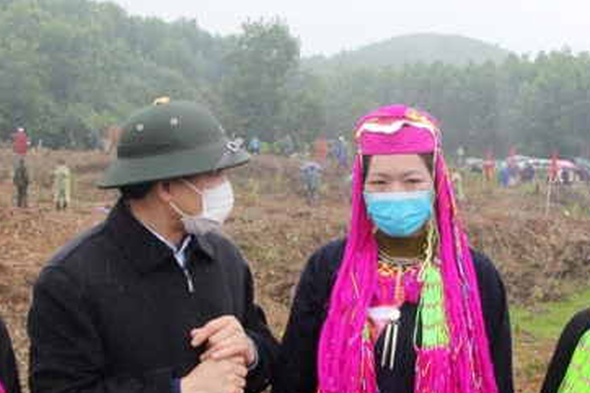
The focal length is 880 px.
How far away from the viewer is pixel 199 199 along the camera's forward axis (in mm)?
2526

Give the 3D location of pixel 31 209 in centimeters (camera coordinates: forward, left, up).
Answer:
(1977, 562, -30)

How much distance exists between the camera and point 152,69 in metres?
70.6

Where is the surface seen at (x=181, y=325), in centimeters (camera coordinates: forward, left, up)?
(251, 31, -36)

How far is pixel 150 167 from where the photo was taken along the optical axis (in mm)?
2495

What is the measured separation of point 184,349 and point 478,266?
3.11 ft

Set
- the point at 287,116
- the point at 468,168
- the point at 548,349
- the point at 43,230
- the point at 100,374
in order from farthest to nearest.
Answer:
the point at 287,116 → the point at 468,168 → the point at 43,230 → the point at 548,349 → the point at 100,374

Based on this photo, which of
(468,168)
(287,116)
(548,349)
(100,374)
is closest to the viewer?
(100,374)

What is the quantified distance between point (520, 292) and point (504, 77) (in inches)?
2177

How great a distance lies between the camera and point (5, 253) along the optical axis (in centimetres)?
1489

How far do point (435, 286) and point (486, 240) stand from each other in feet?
50.2

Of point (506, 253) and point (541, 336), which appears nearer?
point (541, 336)

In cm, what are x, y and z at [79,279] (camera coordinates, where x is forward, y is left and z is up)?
(243, 57, -22)

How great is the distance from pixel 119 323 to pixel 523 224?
57.8 feet

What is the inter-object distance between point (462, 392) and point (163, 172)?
42.3 inches

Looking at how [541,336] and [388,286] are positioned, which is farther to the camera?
[541,336]

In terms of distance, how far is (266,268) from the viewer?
15090 millimetres

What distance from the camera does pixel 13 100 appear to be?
46346 mm

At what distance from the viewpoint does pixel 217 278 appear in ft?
8.70

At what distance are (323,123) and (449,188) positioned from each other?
158 ft

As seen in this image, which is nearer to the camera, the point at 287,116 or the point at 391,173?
the point at 391,173

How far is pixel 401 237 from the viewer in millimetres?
2738

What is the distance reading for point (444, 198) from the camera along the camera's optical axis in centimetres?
272
